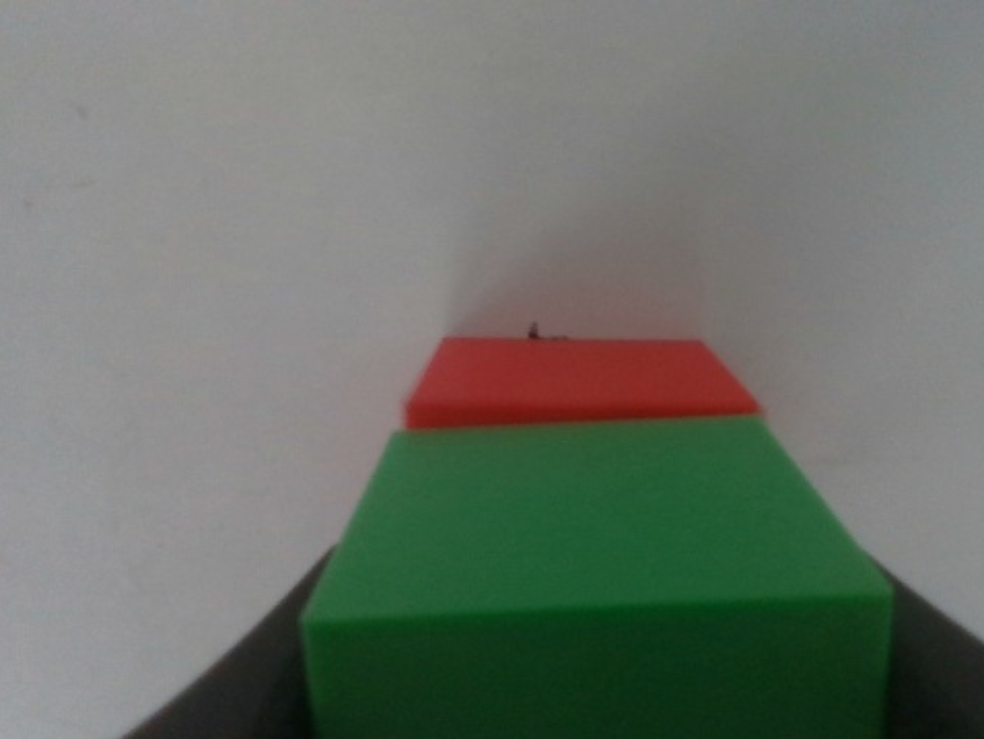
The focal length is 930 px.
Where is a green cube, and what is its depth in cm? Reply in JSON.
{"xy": [600, 579], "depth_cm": 9.5}
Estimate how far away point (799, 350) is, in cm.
17.7
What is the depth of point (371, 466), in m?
0.17
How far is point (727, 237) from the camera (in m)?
0.17
